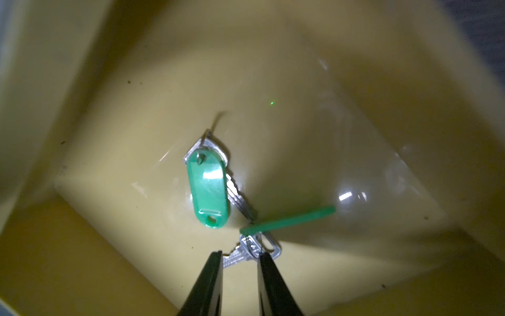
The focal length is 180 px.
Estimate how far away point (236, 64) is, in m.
0.083
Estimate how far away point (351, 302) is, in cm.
10.5
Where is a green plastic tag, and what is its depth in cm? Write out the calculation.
Location: (206, 166)
Opposite edges: (202, 148), (216, 228)
Span in the image = √((216 − 202)² + (228 − 148)²) = 81 px
Real span ≈ 4.8 cm
Distance = focal length × real span ÷ span in the image = 180 × 4.8 ÷ 81 = 10.7 cm
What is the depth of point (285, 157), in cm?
9.1
